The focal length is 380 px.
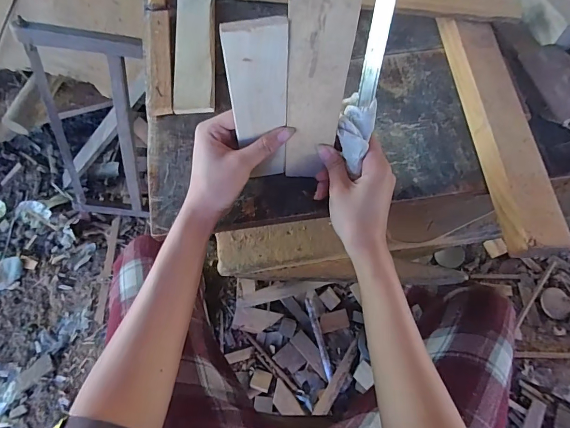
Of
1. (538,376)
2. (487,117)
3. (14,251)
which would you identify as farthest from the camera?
(14,251)

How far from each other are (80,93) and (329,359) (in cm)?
106.0

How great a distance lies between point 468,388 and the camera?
484mm

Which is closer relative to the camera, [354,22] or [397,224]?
[354,22]

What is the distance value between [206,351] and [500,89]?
0.49 meters

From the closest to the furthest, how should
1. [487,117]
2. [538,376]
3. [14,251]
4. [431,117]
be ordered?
[487,117] → [431,117] → [538,376] → [14,251]

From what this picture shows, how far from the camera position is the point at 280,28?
26.4 centimetres

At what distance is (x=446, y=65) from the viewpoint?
0.48 metres

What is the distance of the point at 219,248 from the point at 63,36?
1.621 ft

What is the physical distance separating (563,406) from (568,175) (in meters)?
0.82

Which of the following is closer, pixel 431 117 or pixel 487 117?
pixel 487 117

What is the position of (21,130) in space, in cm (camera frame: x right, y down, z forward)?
(-72.2, -22.9, 101.9)

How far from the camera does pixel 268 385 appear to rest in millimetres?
1001

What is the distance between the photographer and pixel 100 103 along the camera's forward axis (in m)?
1.14

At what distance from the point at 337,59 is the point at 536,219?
0.843ft

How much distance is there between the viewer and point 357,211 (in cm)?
35.3

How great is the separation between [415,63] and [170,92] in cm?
31.6

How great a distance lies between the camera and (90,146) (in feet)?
3.38

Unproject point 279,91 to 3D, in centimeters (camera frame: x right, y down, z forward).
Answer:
(-0.5, -10.4, 31.8)

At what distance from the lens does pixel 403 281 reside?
52.0cm

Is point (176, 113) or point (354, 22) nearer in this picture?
point (354, 22)

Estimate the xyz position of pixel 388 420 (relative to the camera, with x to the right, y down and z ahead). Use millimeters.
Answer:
(95, 190, 355)

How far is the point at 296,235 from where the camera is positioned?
506mm
